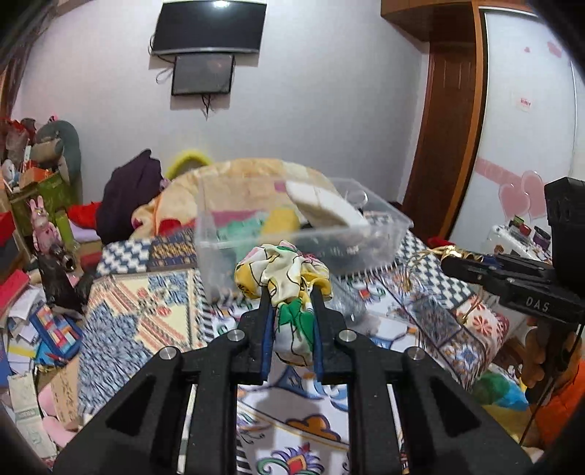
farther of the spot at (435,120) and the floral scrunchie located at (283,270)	the spot at (435,120)
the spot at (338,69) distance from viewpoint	1406 mm
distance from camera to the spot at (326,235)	222 mm
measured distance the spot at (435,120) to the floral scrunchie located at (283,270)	2431 mm
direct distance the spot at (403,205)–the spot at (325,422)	2577 mm
